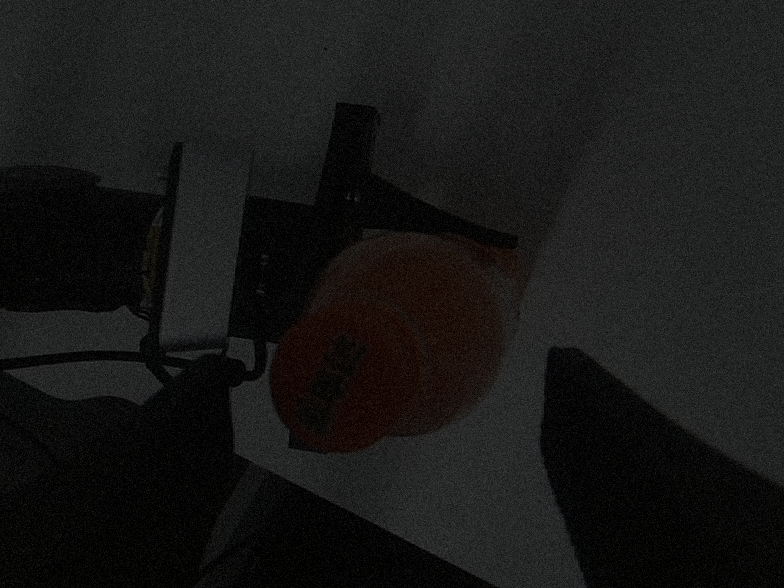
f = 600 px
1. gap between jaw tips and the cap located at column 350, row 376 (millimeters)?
9 millimeters
